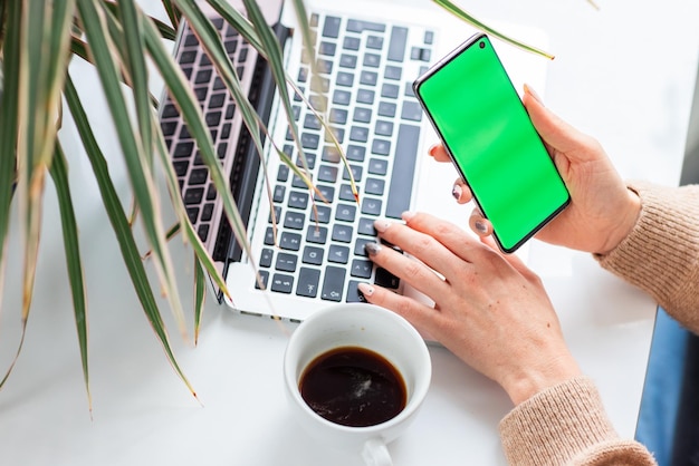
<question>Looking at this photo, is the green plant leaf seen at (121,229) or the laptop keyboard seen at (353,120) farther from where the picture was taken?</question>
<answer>The laptop keyboard is farther.</answer>
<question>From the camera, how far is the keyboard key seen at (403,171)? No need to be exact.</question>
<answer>The depth is 97 centimeters.</answer>
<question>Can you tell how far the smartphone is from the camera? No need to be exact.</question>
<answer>Roughly 89 centimeters from the viewpoint.</answer>
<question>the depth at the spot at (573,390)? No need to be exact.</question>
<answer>About 88 centimeters.</answer>
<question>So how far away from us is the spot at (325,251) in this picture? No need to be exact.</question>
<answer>93 centimeters or so.</answer>
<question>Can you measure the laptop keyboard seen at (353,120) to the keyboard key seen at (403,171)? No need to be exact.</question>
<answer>The distance is about 7 centimeters.</answer>
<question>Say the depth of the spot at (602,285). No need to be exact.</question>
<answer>About 95 centimeters.</answer>
